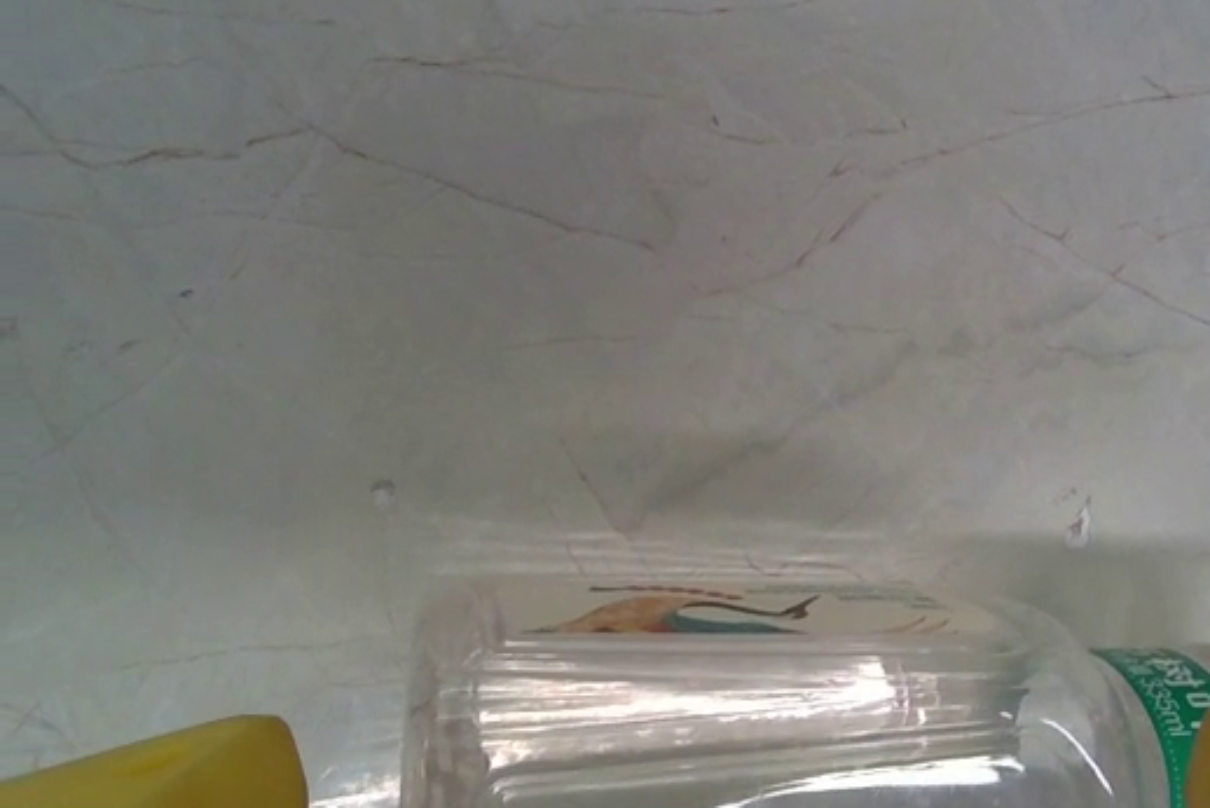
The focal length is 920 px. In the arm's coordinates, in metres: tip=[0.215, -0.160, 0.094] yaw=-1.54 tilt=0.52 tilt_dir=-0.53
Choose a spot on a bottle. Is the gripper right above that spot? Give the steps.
Bottle: pixel (684, 797)
Going straight down, the gripper lands at: (666, 665)
Gap right in the image: about 0.001 m
Gap up in the image: about -0.018 m
Image right, in the arm's axes = (cos(yaw), sin(yaw)) = (cos(-1.54), sin(-1.54)) = (0.031, -1.000)
Image up, in the arm's axes = (-sin(yaw), cos(yaw)) = (1.000, 0.031)
Move = gap right * image right + gap up * image up = 0.001 * (0.031, -1.000) + (-0.018) * (1.000, 0.031) = (-0.018, -0.002) m
Target = tip + move = (0.215, -0.160) + (-0.018, -0.002) = (0.197, -0.162) m
Distance to move = sqrt((-0.018)^2 + (-0.002)^2) = 0.018 m
Lined up (within 0.02 m)? 0.018 < 0.02, so yes
